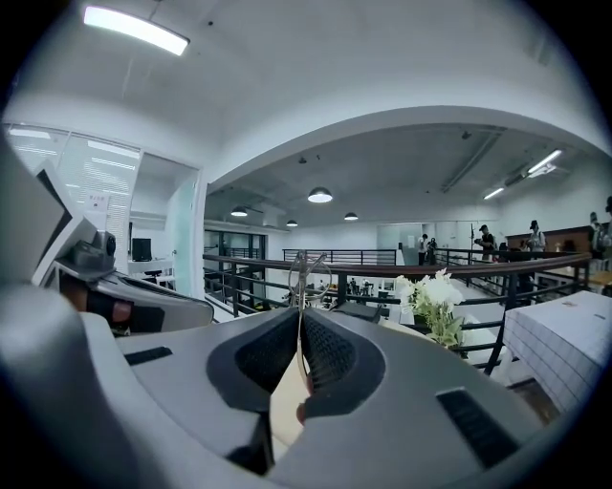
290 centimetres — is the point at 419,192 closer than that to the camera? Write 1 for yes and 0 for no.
0

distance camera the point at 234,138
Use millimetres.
1735 millimetres

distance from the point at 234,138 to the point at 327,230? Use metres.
5.101 metres

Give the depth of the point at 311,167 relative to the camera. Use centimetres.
359.4 centimetres

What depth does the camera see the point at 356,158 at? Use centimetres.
313.6 centimetres

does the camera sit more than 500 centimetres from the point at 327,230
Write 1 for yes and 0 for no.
1

